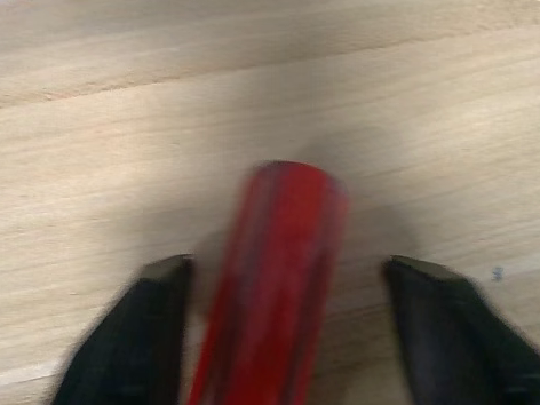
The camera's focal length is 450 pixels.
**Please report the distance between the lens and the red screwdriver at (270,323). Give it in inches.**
Looks like 3.5 in.

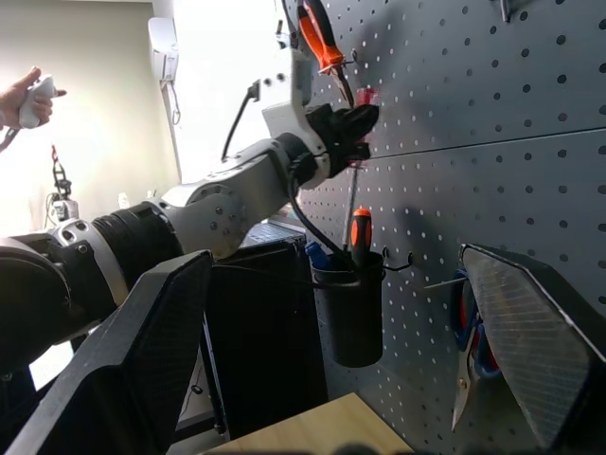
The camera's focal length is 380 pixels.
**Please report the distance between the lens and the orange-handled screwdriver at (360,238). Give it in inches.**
Looks like 16.7 in.

